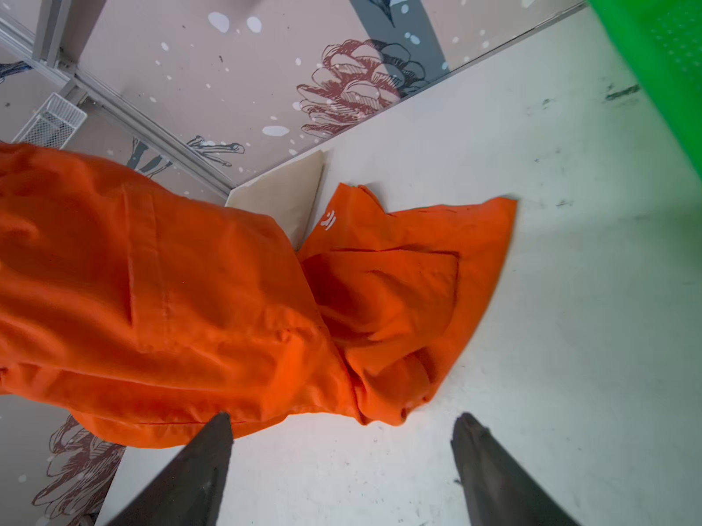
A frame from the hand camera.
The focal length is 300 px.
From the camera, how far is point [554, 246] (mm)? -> about 257 mm
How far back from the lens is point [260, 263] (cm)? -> about 22.3 cm
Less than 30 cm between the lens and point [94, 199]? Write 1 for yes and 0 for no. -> 1
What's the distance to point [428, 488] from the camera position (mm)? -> about 240 mm
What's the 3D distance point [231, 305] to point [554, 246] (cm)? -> about 26.6 cm
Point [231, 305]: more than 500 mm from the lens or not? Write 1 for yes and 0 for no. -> 0
